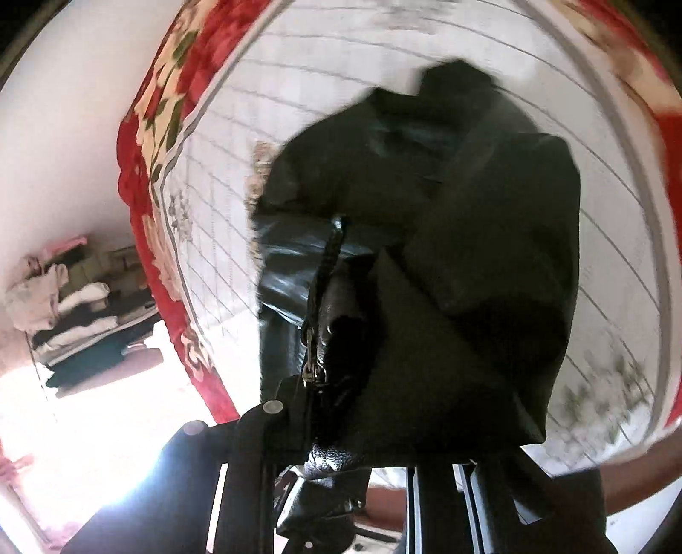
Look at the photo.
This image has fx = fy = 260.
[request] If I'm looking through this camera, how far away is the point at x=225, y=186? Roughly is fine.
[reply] 34 centimetres
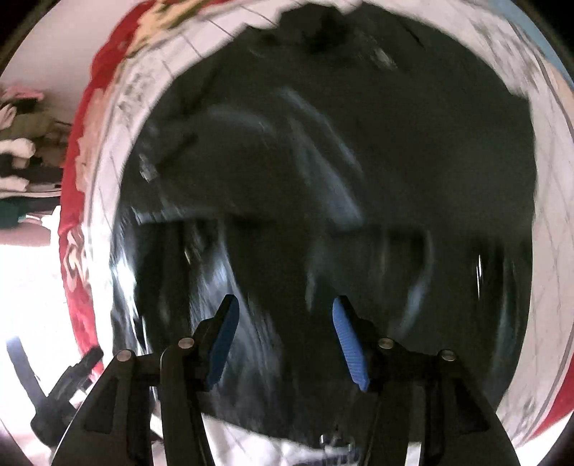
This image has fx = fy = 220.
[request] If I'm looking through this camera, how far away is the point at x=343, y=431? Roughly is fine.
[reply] 14 centimetres
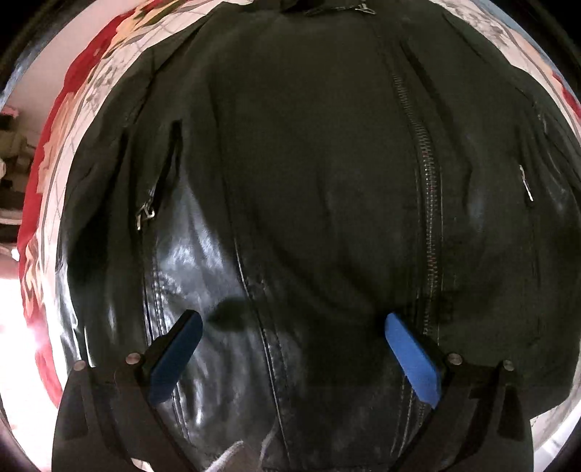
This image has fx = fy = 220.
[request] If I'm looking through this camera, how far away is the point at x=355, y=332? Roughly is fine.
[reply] 12 centimetres
